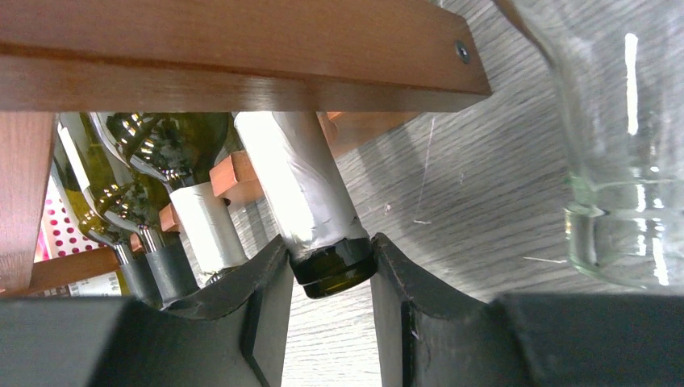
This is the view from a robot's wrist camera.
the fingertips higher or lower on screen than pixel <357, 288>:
Higher.
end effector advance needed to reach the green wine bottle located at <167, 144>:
6.7 centimeters.
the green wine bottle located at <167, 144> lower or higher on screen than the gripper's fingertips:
Higher.
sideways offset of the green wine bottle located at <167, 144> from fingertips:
Left: 9.3 centimeters.
